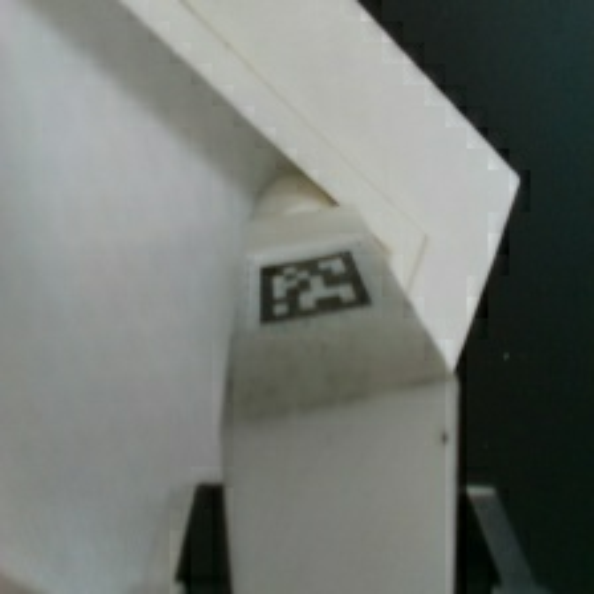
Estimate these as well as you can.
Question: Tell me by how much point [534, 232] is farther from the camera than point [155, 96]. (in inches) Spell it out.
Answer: One inch

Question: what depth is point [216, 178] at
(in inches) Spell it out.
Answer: Five inches

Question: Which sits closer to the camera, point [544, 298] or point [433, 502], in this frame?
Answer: Point [433, 502]

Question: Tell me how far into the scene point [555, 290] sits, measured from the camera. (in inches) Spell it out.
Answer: Six inches

